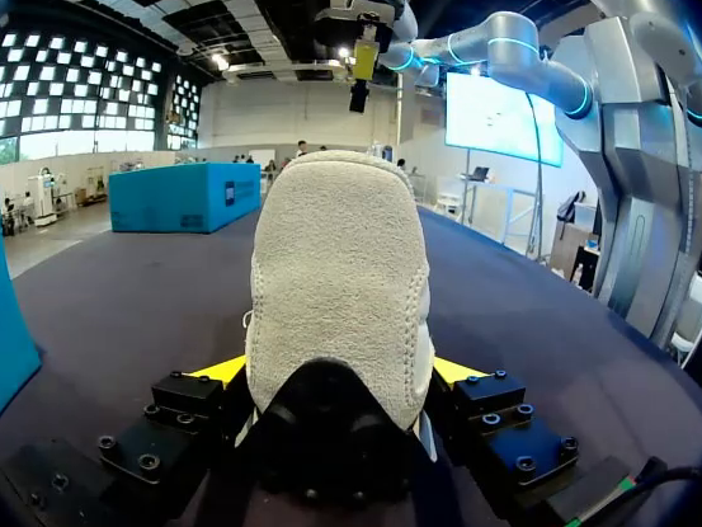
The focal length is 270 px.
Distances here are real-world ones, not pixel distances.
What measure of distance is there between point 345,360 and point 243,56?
25.255 feet

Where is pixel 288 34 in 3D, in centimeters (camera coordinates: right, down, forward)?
(-133.9, -513.5, 428.5)

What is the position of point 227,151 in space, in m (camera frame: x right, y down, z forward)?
(-3.321, -3.025, 6.284)

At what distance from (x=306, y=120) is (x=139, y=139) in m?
4.435

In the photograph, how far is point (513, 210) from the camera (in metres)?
3.211

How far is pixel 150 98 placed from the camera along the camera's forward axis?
14.107ft

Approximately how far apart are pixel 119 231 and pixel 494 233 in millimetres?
4218

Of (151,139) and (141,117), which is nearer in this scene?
(141,117)

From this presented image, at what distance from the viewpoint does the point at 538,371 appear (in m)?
0.161

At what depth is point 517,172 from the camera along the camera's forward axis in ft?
10.187

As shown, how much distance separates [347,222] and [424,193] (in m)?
5.251

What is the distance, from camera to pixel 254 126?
6.243 metres

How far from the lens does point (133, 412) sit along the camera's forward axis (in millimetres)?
98

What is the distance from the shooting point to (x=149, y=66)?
379.6 cm

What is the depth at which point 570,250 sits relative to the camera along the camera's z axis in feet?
7.027

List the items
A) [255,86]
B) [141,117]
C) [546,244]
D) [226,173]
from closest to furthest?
[226,173] → [546,244] → [141,117] → [255,86]

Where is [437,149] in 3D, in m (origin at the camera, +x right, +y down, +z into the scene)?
(1.729, -2.245, 4.789)

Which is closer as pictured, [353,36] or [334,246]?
[334,246]

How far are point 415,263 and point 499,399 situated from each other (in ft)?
0.174

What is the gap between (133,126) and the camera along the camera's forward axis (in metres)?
4.179

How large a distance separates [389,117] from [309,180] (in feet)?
23.655

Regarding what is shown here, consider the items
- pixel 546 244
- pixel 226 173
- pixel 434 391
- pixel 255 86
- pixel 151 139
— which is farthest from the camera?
pixel 255 86

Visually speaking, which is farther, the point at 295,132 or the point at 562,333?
the point at 295,132
